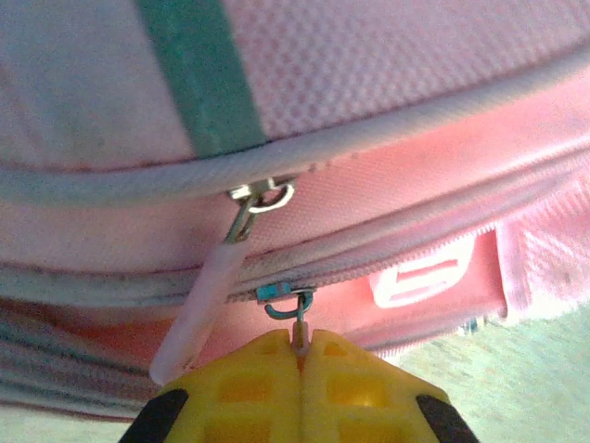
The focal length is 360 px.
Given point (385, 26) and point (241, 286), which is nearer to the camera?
point (385, 26)

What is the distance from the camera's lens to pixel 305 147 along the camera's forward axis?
0.230 feet

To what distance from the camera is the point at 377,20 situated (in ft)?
0.221

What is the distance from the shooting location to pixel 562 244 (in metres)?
0.130

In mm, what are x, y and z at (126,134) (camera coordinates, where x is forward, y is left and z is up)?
(69, 32, 17)

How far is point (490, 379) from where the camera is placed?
0.727ft

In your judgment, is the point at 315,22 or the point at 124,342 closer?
the point at 315,22

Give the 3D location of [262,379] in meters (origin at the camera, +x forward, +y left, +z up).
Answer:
(0.070, 0.006, -0.031)

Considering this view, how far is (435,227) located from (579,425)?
0.297 meters

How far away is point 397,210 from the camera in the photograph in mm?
96

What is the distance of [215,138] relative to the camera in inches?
2.75

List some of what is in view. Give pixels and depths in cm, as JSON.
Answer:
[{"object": "bag", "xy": [398, 82], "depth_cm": 7.1}]

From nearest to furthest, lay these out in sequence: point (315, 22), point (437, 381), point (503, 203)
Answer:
point (315, 22) < point (503, 203) < point (437, 381)

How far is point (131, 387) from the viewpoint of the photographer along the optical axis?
0.340 ft

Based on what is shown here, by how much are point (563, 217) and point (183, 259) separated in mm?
129

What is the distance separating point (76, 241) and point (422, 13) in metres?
0.086

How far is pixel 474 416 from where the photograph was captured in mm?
228

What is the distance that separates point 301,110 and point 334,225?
0.110ft
